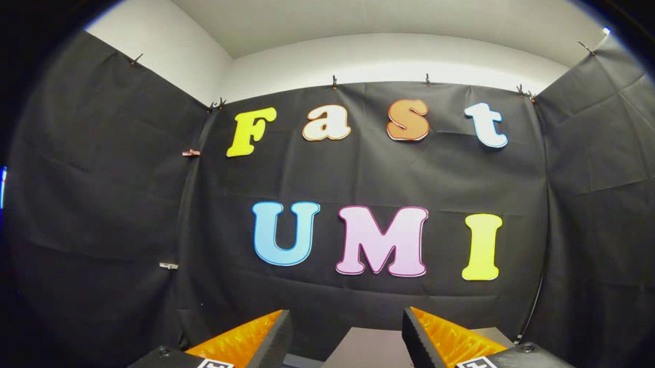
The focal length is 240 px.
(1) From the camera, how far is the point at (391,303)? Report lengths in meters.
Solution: 0.767
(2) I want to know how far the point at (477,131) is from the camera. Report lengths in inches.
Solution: 35.6
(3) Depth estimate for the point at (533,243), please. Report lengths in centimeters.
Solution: 66.7
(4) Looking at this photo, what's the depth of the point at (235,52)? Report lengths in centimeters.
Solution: 200.8
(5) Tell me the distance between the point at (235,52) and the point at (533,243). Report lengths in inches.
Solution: 116.3
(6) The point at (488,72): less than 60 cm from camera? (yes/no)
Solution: No
